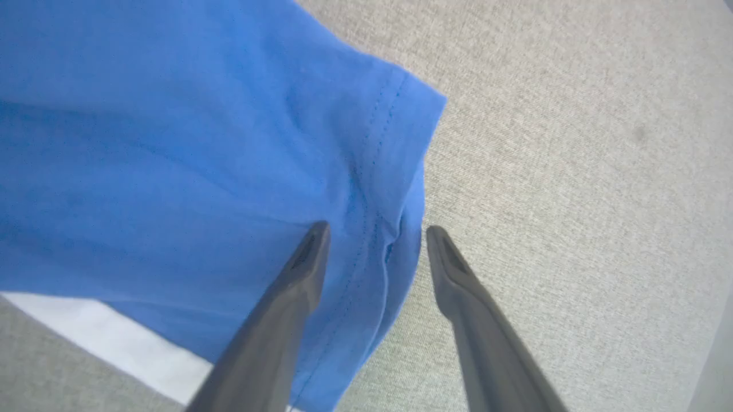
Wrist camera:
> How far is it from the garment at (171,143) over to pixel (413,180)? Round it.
Around 8 cm.
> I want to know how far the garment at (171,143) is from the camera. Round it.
I'd estimate 10 cm.
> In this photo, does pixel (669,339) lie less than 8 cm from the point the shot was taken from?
no
